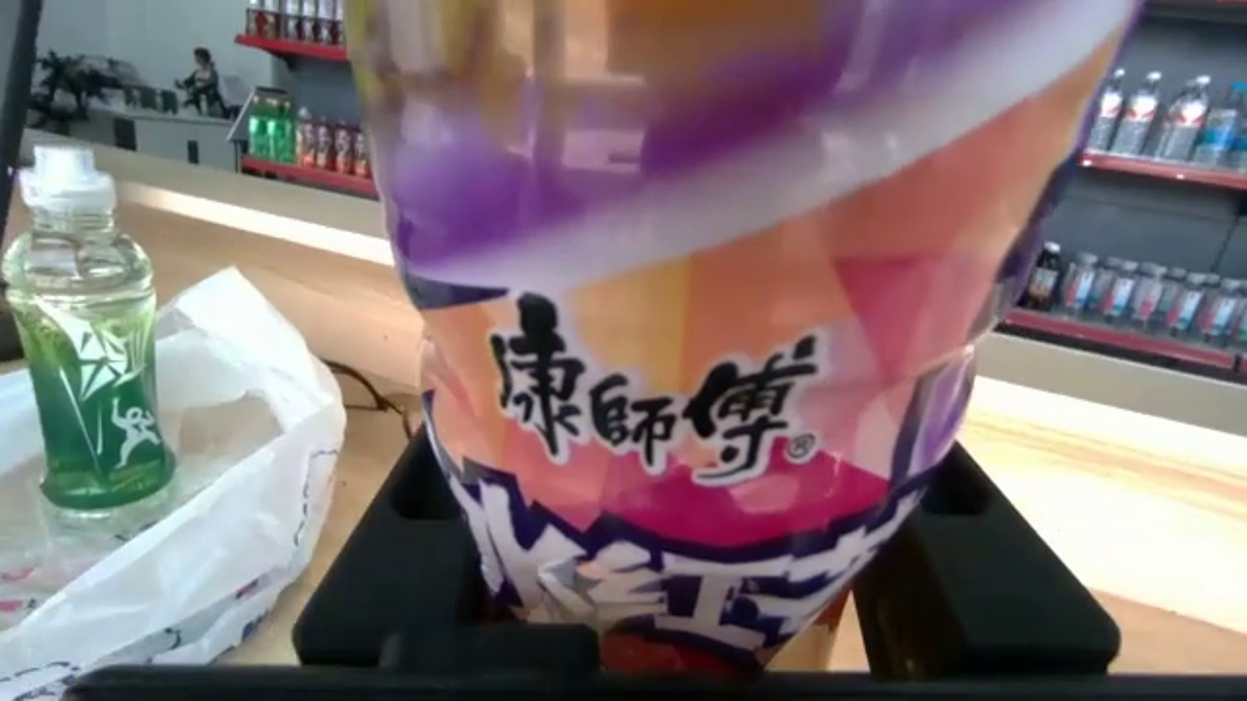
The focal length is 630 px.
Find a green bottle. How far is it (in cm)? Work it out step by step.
Position in the image: (102, 474)
Edges: (61, 147), (107, 517)
Size in the image = √((107 − 61)² + (517 − 147)²) = 373 px
True size ≈ 20.2 cm
Depth = focal length × true size ÷ size in the image = 630 × 20.2 ÷ 373 = 34.1 cm
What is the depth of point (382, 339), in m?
0.608
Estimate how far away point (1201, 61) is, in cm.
153.1
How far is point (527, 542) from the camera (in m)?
0.069
